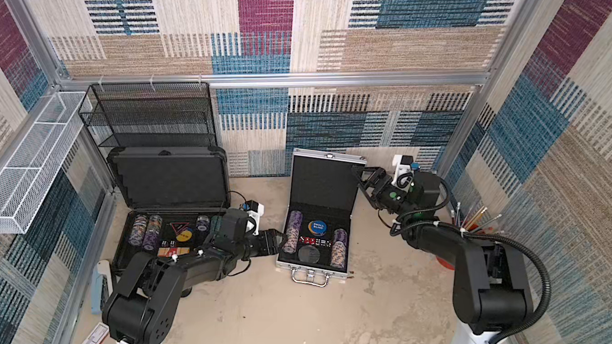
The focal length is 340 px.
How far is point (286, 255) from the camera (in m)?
1.01
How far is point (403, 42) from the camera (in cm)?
89.8
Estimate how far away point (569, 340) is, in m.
0.76
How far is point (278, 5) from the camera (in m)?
0.82
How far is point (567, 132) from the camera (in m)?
0.74
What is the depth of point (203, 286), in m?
0.97
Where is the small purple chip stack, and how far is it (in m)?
(202, 223), 1.058 m
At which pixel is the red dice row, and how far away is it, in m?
(303, 239), 1.041 m
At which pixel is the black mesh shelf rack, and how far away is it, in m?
(130, 114), 1.055 m
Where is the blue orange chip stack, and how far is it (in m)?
(135, 238), 1.022 m
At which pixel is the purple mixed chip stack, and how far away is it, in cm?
(150, 238), 102.1 cm
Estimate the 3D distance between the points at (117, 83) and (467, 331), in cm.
98.8
